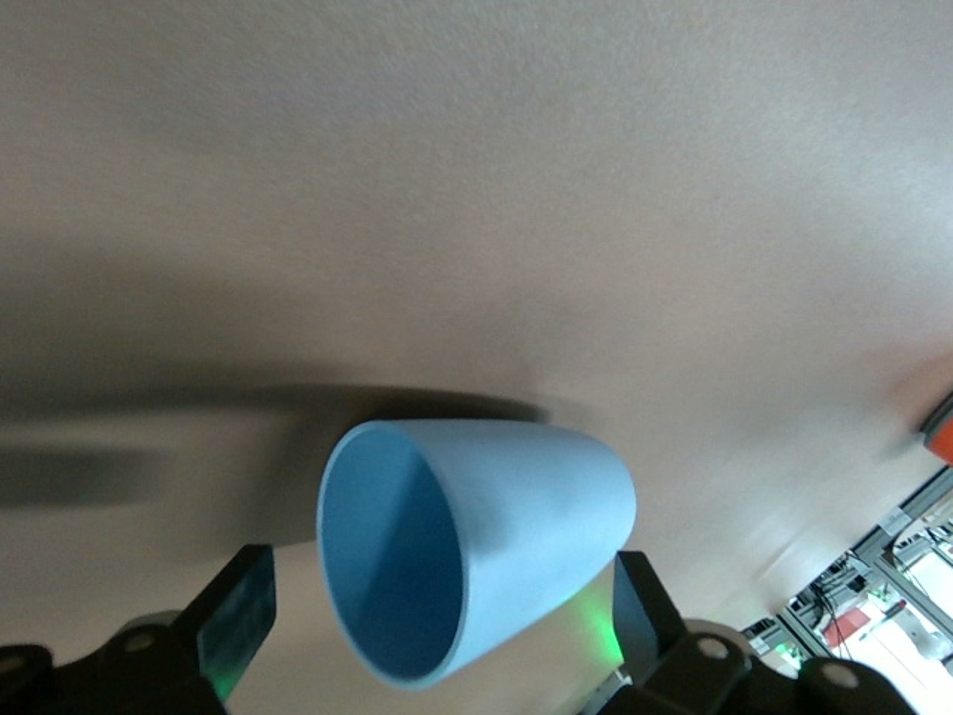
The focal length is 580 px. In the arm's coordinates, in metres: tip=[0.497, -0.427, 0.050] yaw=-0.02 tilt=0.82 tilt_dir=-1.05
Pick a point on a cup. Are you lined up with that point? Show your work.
Cup: pixel (521, 507)
Where the gripper would land if lowered vertically: (445, 582)
Error right in the image ≈ 0.027 m
Error up in the image ≈ 0.014 m
Image right, in the arm's axes = (cos(yaw), sin(yaw)) = (cos(-0.02), sin(-0.02)) = (1.000, -0.020)
Image up, in the arm's axes = (-sin(yaw), cos(yaw)) = (0.020, 1.000)
Move = error right * image right + error up * image up = 0.027 * (1.000, -0.020) + 0.014 * (0.020, 1.000) = (0.027, 0.013) m
Target = tip + move = (0.497, -0.427) + (0.027, 0.013) = (0.524, -0.414) m
Distance to move = sqrt(0.027^2 + 0.013^2) = 0.030 m
Lined up (within 0.02 m)? 0.030 >= 0.02, so no
